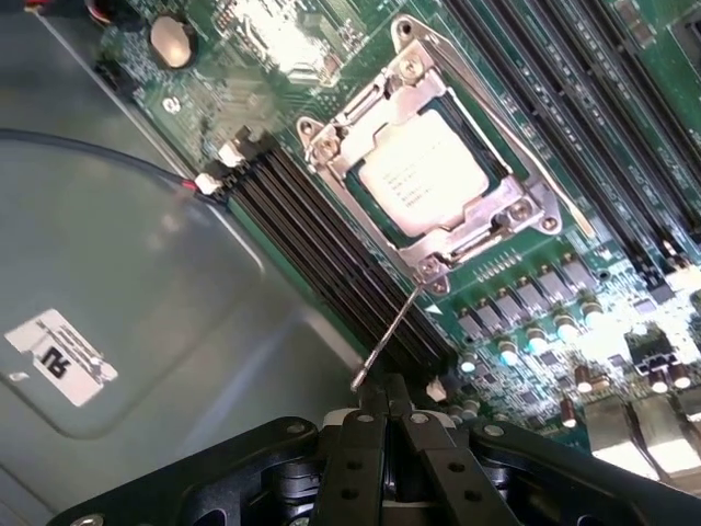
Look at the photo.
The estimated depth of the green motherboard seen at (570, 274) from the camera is 7 in.
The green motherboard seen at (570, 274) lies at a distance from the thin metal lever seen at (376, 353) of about 4 in.
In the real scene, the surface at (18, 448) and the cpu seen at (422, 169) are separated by 6 in, point to point.
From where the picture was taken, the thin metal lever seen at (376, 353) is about 9 in away.
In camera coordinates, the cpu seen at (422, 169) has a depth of 7 in.
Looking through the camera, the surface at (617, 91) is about 6 in away.
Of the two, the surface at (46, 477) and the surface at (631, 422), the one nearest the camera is the surface at (46, 477).
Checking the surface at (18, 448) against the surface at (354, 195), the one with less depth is the surface at (18, 448).
